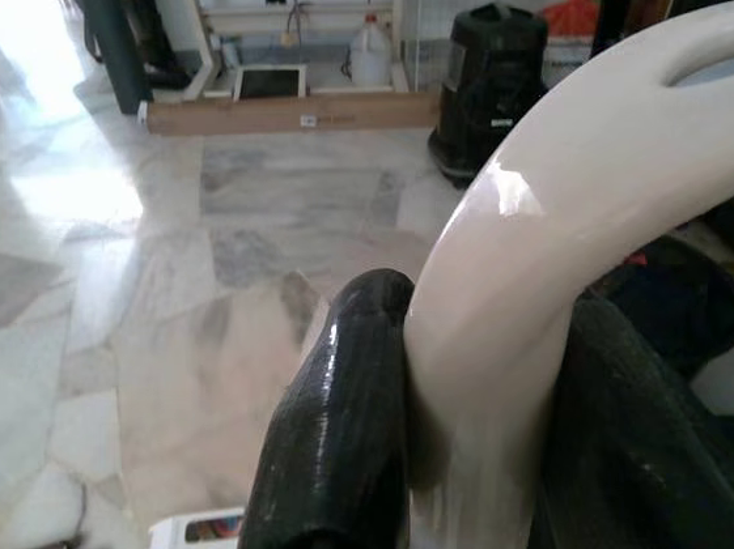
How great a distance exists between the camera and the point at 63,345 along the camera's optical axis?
3.456 feet

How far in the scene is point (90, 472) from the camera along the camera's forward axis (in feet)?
2.807

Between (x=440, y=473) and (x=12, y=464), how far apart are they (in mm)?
1031

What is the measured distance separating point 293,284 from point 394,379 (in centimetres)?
111.6

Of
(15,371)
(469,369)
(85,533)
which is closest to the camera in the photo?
(469,369)

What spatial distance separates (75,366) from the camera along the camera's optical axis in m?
1.013

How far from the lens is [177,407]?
0.937 metres

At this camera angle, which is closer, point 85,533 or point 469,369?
point 469,369

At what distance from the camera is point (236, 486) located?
828 millimetres

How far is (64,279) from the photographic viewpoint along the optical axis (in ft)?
3.955

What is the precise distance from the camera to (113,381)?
38.82 inches

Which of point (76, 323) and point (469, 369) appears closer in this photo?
point (469, 369)

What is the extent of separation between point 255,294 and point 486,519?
110.1 cm

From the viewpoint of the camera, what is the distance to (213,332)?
1.066 m

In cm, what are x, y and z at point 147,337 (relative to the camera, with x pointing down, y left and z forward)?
(12.7, 43.9, 106.4)

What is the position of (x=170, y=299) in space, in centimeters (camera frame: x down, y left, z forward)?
(5.4, 42.1, 114.2)
